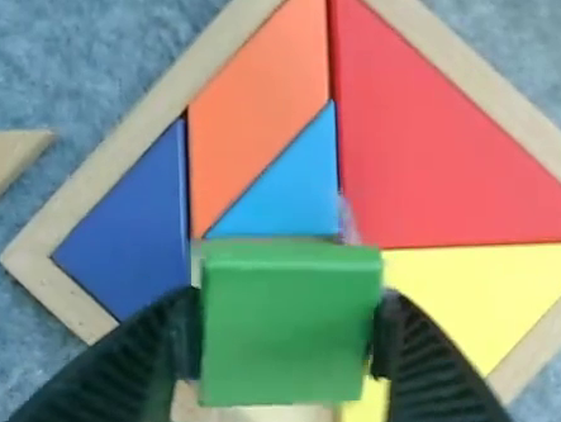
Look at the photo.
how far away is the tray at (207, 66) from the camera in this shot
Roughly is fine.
14 cm
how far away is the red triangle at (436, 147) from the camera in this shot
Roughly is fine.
14 cm
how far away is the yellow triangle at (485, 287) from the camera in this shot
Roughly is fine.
15 cm
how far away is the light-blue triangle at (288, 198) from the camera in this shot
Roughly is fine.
14 cm
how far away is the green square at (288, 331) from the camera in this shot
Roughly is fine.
12 cm
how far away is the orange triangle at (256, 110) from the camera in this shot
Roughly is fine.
14 cm
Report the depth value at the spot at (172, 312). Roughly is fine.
11 cm
